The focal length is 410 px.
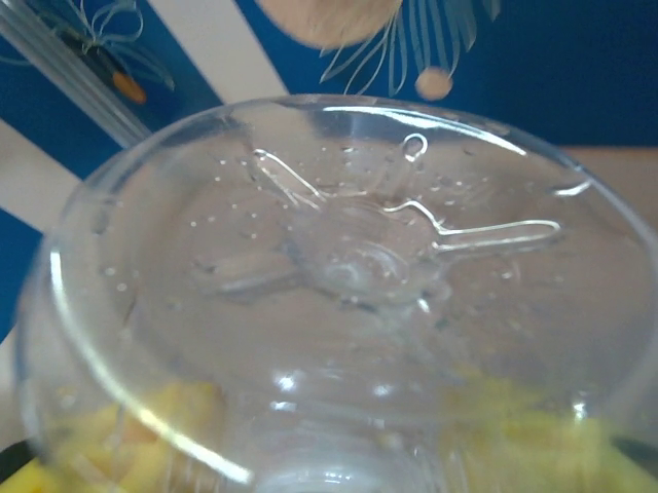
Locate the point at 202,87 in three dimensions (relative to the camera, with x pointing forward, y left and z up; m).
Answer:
(0.572, 0.178, 0.226)

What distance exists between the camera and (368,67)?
420 mm

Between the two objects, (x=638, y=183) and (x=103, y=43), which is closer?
(x=638, y=183)

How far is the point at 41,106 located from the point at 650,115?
2.602 ft

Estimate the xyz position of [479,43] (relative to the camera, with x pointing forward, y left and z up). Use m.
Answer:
(0.348, -0.133, 0.177)

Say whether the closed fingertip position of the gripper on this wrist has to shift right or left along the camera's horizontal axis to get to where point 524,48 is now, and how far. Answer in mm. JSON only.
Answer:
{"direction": "right", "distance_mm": 165}

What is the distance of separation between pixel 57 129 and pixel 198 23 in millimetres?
359

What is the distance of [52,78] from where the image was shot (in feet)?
2.098

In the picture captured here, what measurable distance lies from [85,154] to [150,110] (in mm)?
142

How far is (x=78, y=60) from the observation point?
0.640 m

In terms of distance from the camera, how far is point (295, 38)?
428 millimetres

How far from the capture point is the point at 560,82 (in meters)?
0.347

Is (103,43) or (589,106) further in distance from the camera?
(103,43)

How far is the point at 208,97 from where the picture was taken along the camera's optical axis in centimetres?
58.3

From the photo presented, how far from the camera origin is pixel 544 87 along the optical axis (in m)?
0.357

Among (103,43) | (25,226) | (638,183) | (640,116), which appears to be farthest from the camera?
(25,226)

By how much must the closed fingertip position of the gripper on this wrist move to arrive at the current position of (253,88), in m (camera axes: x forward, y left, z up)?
(0.433, 0.098, 0.240)

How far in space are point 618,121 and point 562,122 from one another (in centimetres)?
4.3

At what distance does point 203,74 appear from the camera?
1.785 ft

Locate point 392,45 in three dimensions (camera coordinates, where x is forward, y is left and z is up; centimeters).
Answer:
(38.6, -6.3, 19.3)

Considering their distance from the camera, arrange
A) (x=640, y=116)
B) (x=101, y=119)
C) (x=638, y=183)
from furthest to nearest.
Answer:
(x=101, y=119)
(x=638, y=183)
(x=640, y=116)

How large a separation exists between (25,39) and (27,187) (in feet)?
0.718

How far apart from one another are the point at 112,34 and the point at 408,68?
0.423 m

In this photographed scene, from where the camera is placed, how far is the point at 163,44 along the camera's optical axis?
52.6cm

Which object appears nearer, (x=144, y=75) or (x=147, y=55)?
(x=147, y=55)

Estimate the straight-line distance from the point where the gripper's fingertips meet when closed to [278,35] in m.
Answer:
0.432
